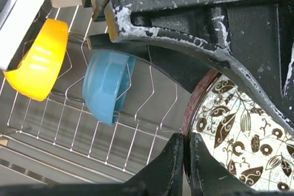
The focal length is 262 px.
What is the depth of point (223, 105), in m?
0.16
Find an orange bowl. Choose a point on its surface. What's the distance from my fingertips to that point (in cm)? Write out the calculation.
Where the fingertips would meet: pixel (187, 139), depth: about 14.9 cm
Orange bowl: pixel (35, 62), depth: about 30.9 cm
Ahead = object depth - fingertip depth = 30.9 - 14.9 = 16.0 cm
Right of the fingertips: about -18.0 cm
Down from the fingertips: about -7.1 cm
Distance = sqrt(ahead^2 + right^2 + down^2) = sqrt(16.0^2 + (-18.0)^2 + (-7.1)^2) = 25.1 cm
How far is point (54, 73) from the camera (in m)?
0.32
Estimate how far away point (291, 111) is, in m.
0.13
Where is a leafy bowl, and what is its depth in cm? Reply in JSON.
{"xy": [249, 146], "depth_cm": 16.9}
